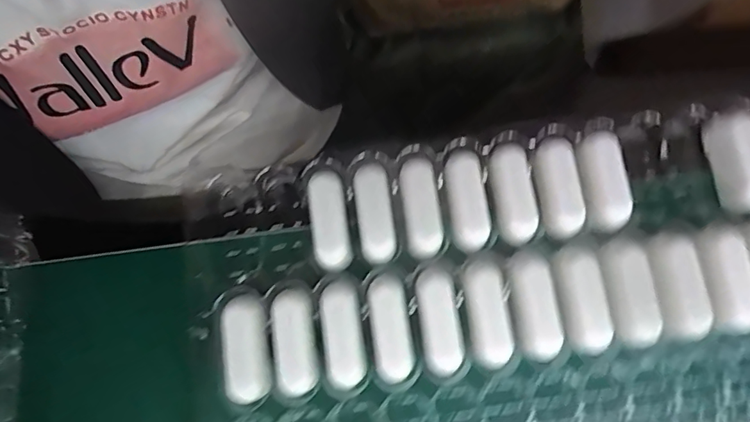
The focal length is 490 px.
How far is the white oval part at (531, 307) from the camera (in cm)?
31.4
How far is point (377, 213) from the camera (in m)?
0.318
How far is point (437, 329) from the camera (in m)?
0.304
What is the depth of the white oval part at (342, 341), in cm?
31.6
